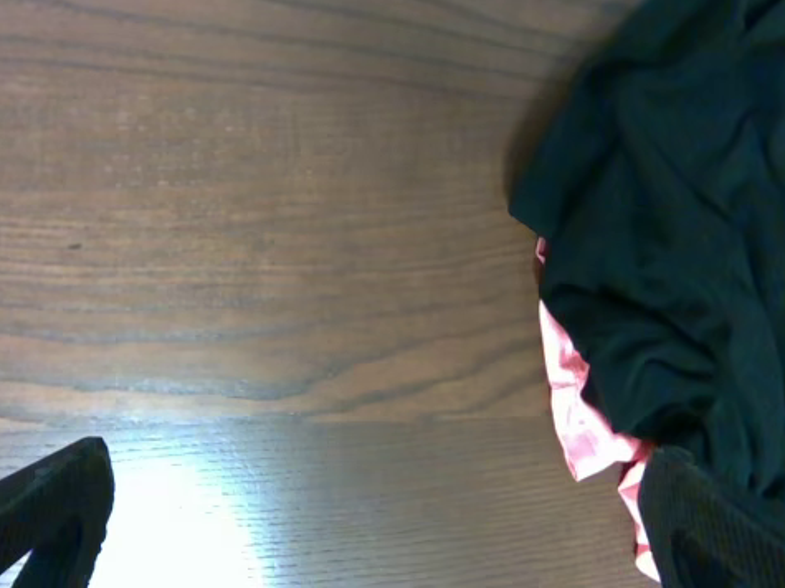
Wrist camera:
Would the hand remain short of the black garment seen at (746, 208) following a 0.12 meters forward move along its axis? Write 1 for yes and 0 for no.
1

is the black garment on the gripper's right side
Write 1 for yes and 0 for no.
1

